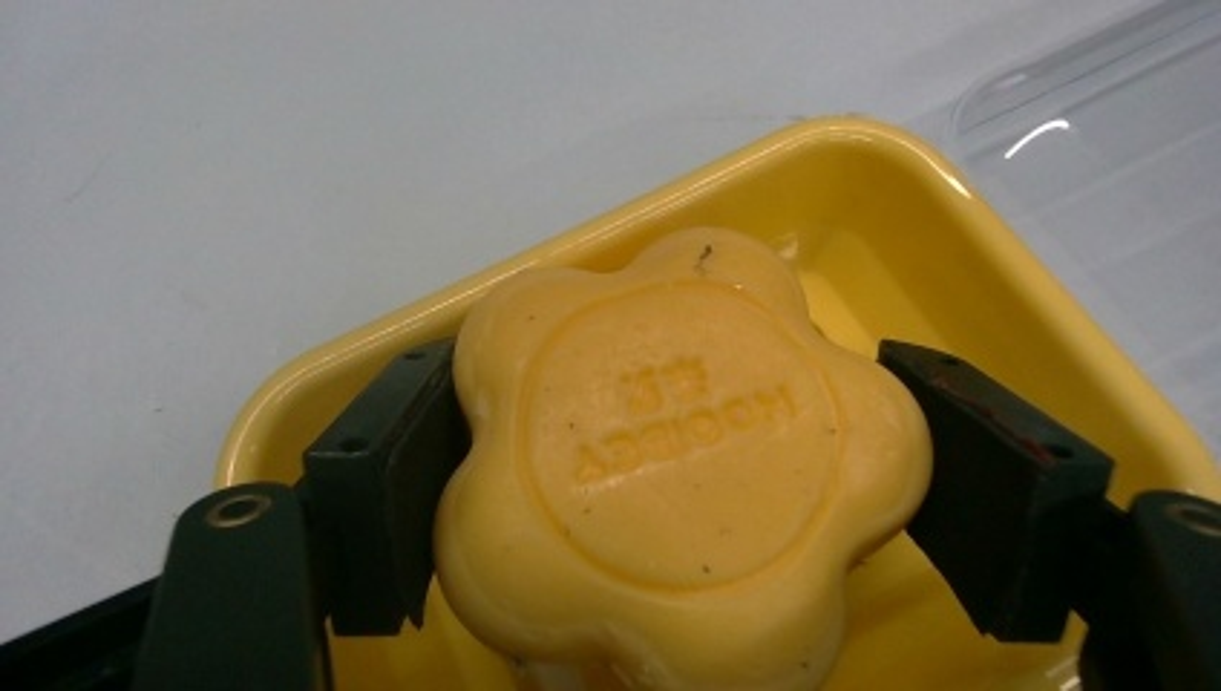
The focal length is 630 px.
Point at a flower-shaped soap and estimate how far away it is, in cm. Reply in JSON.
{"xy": [678, 464], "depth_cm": 6.1}
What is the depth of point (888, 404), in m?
0.07
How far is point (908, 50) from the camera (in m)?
0.16
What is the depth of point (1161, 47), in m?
0.16
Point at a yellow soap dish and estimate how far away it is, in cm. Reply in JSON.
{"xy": [897, 217], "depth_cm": 11.2}
